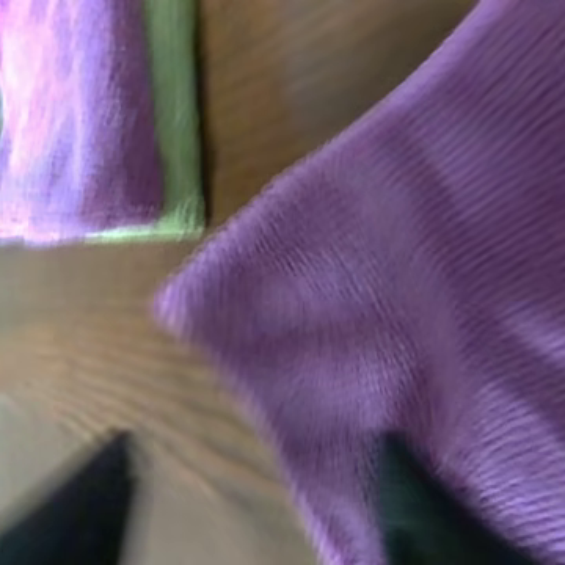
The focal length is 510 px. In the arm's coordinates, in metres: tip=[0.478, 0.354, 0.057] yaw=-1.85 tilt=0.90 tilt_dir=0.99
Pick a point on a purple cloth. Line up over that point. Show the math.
Purple cloth: at (476, 289)
Where the gripper would land: (401, 399)
Offset right in the picture ≈ 0.015 m
Offset up in the picture ≈ 0.029 m
Picture right, in the arm's axes = (cos(yaw), sin(yaw)) = (cos(-1.85), sin(-1.85)) = (-0.276, -0.961)
Picture up, in the arm's axes = (-sin(yaw), cos(yaw)) = (0.961, -0.276)
Move = offset right × picture right + offset up × picture up = 0.015 × (-0.276, -0.961) + 0.029 × (0.961, -0.276) = (0.024, -0.022) m
Target = tip + move = (0.478, 0.354) + (0.024, -0.022) = (0.502, 0.332) m
Length of the move = √(0.024² + (-0.022)²) = 0.033 m
Lined up before moving (within 0.02 m)? 0.033 ≥ 0.02, so no
